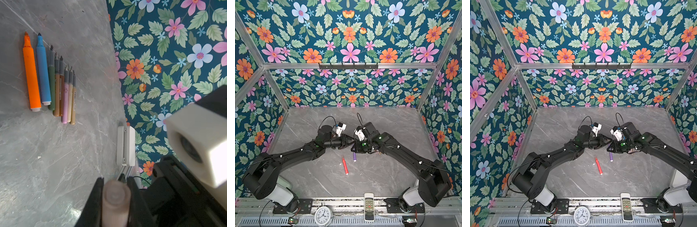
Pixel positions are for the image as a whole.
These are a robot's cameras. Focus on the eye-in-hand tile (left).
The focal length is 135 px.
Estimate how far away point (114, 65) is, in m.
0.58
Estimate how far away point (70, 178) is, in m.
0.29
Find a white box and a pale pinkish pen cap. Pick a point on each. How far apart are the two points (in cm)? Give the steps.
White box: pixel (125, 145), depth ≈ 52.7 cm
Pale pinkish pen cap: pixel (116, 203), depth ≈ 6.9 cm
Difference across the image ≈ 10.0 cm
Depth difference = 52.7 - 6.9 = 45.8 cm
Total distance = √(difference across the image² + depth difference²) = √(10.0² + 45.8²) = 46.9 cm
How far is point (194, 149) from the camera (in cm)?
7.2
